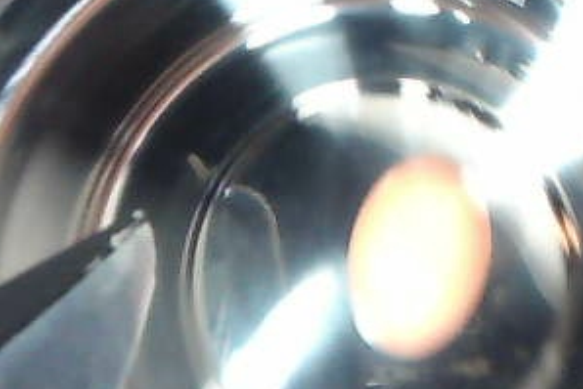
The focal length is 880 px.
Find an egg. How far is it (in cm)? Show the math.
Location: (419, 257)
Opposite edges: (419, 157), (419, 358)
Size in pixels = 358 - 157 = 201 px
Actual size ≈ 6.6 cm
Distance = focal length * actual size / size in pixels = 880 * 6.6 / 201 = 28.9 cm
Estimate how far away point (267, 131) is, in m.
0.308
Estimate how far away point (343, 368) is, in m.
0.300
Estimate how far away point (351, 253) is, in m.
0.291
